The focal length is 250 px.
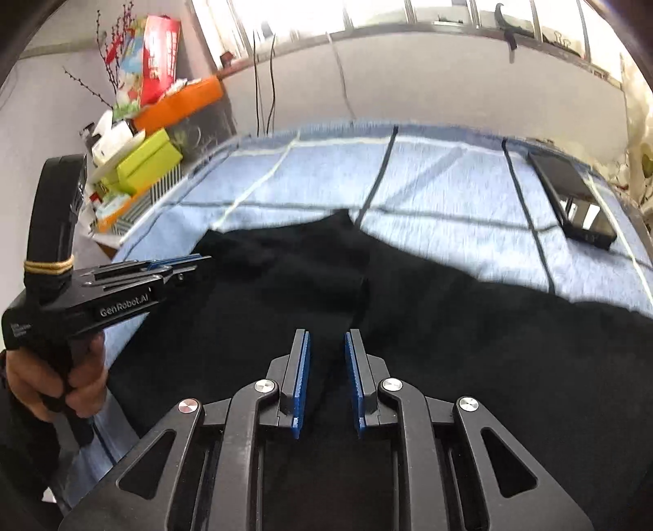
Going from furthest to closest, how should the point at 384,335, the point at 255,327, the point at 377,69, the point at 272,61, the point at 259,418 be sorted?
1. the point at 272,61
2. the point at 377,69
3. the point at 255,327
4. the point at 384,335
5. the point at 259,418

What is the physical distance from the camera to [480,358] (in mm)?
109

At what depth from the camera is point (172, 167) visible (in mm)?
486

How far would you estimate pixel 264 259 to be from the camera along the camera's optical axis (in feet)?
0.643

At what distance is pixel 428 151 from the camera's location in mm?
266

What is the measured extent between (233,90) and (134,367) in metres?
0.725

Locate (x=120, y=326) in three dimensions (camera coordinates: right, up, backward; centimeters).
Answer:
(-22.2, -5.7, -20.2)

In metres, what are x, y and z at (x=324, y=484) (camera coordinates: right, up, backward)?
(0.000, -0.102, -0.090)

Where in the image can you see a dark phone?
[571,200]

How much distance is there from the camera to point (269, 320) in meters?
0.164

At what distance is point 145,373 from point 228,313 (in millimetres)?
88

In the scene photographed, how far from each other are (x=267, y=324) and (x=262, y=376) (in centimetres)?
3.6

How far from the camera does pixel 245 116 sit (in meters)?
0.606

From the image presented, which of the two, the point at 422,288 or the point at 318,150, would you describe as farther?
the point at 318,150

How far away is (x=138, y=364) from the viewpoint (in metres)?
0.154

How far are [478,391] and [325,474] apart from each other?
0.281 ft

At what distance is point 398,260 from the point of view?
0.531 ft

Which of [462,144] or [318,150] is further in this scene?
[318,150]
